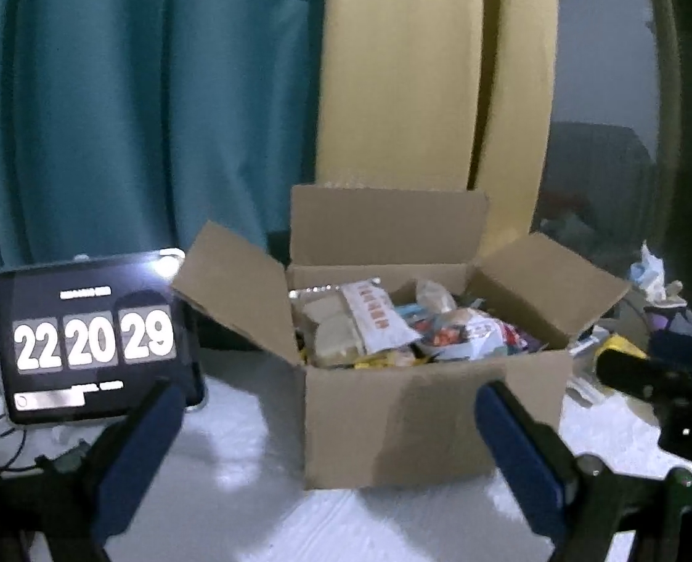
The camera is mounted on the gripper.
Judging from the image, how far is the spot at column 80, row 27 from the spot at column 430, row 300 in metres? Number only.
0.54

camera to the spot at column 339, row 281 distance pls
Answer in metres. Number only.
0.50

the depth at the spot at column 387, row 546 in metres? Number only.
0.25

